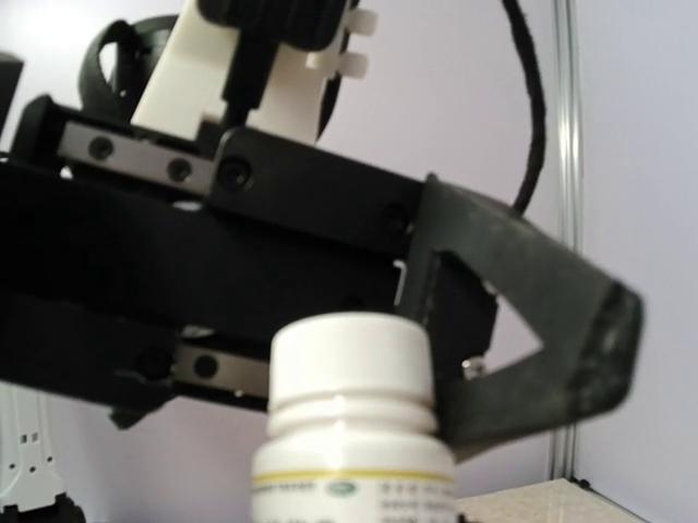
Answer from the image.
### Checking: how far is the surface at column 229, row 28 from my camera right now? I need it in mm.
137

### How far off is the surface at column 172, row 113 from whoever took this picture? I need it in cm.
14.2

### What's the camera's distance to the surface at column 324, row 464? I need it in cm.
7.4

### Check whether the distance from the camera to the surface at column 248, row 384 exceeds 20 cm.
no

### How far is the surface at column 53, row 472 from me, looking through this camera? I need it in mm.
448

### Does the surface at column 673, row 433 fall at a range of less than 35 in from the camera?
yes

